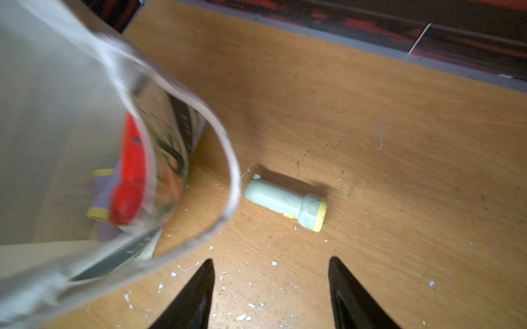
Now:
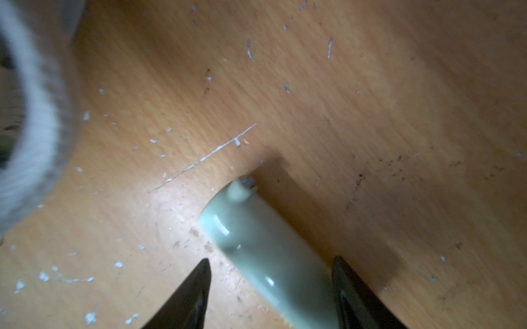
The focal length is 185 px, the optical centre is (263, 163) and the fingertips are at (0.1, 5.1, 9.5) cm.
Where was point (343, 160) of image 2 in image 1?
[289, 160]
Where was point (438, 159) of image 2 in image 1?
[320, 146]
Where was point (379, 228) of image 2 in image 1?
[312, 178]
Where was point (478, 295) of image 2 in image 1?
[360, 187]
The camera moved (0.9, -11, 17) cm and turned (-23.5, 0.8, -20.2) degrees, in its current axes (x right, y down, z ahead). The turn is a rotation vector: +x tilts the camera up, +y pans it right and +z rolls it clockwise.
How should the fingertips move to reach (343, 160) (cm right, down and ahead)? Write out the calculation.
Same point in image 1: (289, 160)
Lens distortion: small
Corrected for the turn = (289, 160) rotated by (23.5, -0.8, 20.2) degrees = (302, 91)
Disparity in y = 91 - 160 = -69 px
Pixels from centre = 91 - 163 = -72 px
Depth = (focal length * move down - pixels from centre * move ahead) / disparity = (185 * (-11) - (-72) * 17) / (-69) = (-2035 - (-1224)) / (-69) = -811 / (-69) = 11.8 cm
Right of the camera = (x - centre x) * depth / focal length = (343 - 263) * 11.8 / 185 = 5.1 cm
Down from the camera = (y - centre y) * depth / focal length = (160 - 163) * 11.8 / 185 = -0.2 cm
Offset = (right, down, depth) - fingertips = (5.1, -0.2, 11.8) - (0.1, 5.1, 9.5) = (5.0, -5.3, 2.3) cm
Between the fingers? no
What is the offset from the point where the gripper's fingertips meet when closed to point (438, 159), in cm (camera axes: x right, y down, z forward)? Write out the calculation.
Same point in image 1: (320, 146)
Lens distortion: small
Corrected for the turn = (320, 146) rotated by (23.5, -0.8, 20.2) degrees = (340, 88)
Disparity in x = 340 - 438 = -98 px
Pixels from centre = 340 - 263 = 77 px
Depth = (focal length * move right - pixels from centre * move ahead) / disparity = (185 * 0.9 - 77 * 17) / (-98) = (166.5 - 1309) / (-98) = -1142.5 / (-98) = 11.7 cm
Right of the camera = (x - centre x) * depth / focal length = (438 - 263) * 11.7 / 185 = 11.1 cm
Down from the camera = (y - centre y) * depth / focal length = (159 - 163) * 11.7 / 185 = -0.3 cm
Offset = (right, down, depth) - fingertips = (11.1, -0.3, 11.7) - (0.1, 5.1, 9.5) = (11.0, -5.4, 2.2) cm
Between the fingers? no
